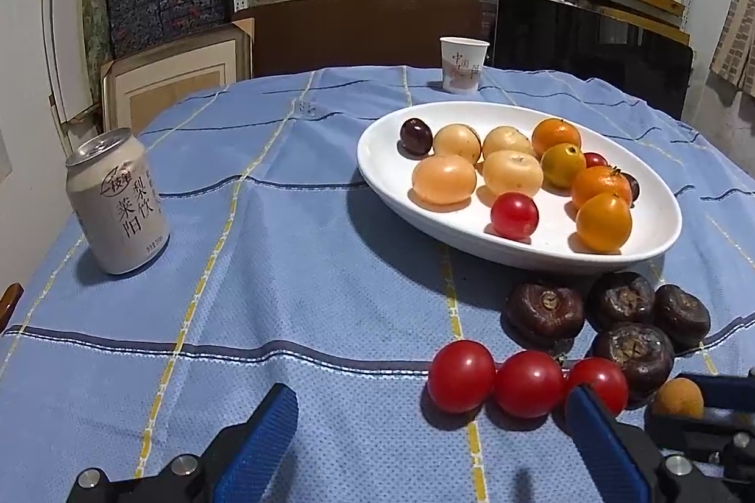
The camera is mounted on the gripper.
width (the tomato @ (461, 376)): 30 millimetres.
distance between the paper cup @ (464, 64) and the tomato @ (461, 376): 484 millimetres.
the drink can @ (117, 201)/the paper cup @ (464, 64) farther from lens: The paper cup.
